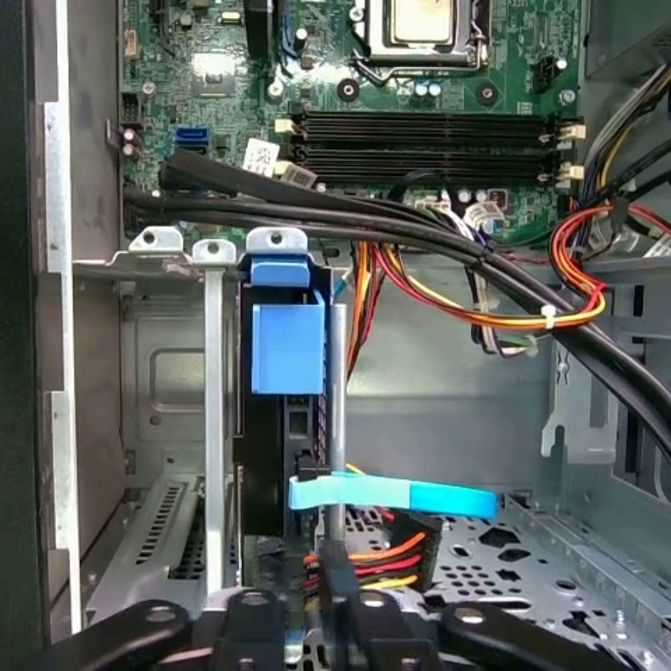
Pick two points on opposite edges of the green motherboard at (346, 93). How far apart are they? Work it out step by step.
True size ≈ 24.0 cm
Endpoints: (126, 93), (575, 93)
Apparent size = 575 − 126 = 449 px
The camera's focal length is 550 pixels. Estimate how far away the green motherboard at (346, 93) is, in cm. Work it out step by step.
Depth = focal length × true size ÷ apparent size = 550 × 24.0 ÷ 449 = 29.4 cm
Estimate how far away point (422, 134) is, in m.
0.291
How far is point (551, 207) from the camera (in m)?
0.301
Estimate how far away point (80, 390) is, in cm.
23.3
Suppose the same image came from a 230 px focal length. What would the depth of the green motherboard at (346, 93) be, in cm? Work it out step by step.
Depth = focal length × true size ÷ apparent size = 230 × 24.0 ÷ 449 = 12.3 cm
